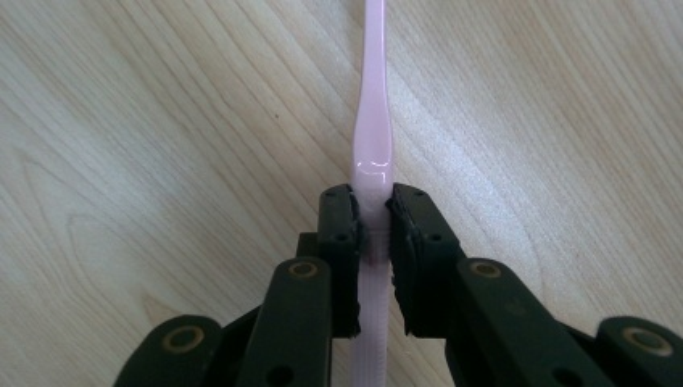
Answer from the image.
**Question:** What's the depth of the surface at (630, 297) in this frame? [meters]
**Answer:** 0.136

**Question:** How far is the pink toothbrush at (371, 152) from where the picture was taken? [meters]
**Answer:** 0.101

**Question:** nearer the camera? the surface at (371, 249) or the surface at (78, 134)
**Answer:** surface at (371, 249)

**Question:** How far away does the surface at (57, 45) sit from the point where this was shot? [meters]
**Answer:** 0.132

**Question:** Estimate the true distance between the pink toothbrush at (371, 152) and the surface at (513, 231). [meters]
**Answer:** 0.072

**Question:** The surface at (513, 231) — depth? [meters]
**Answer:** 0.135

**Question:** What's the distance between the surface at (57, 45) and the surface at (371, 249)? [meters]
**Answer:** 0.140

**Question:** Where along the depth axis is the surface at (79, 239), counting from the camera? [meters]
**Answer:** 0.138

